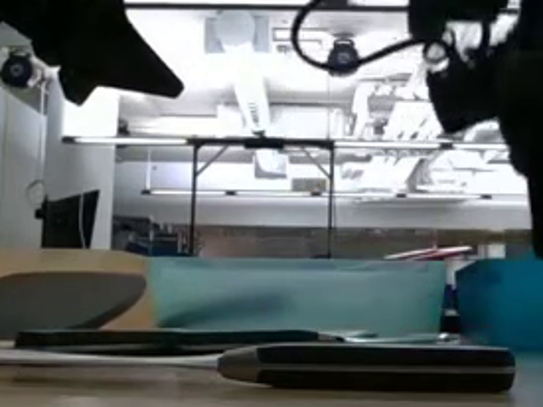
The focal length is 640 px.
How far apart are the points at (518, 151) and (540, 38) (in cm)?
7.6
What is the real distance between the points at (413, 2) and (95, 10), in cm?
21.1
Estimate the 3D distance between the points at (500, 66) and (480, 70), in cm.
6.1
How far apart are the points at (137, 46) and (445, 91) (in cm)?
21.0
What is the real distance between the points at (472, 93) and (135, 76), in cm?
22.8
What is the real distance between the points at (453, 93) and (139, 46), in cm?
21.5
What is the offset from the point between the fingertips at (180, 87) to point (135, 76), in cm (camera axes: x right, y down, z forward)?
-2.8, -0.4, -1.7
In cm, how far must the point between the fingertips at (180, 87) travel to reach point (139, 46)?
3.9
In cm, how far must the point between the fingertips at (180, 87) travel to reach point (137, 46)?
4.0
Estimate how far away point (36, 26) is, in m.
0.421
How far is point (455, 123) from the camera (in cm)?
45.9
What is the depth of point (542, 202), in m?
0.405
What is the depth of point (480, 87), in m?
0.426
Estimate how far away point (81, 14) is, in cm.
41.5
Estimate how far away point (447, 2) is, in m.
0.435
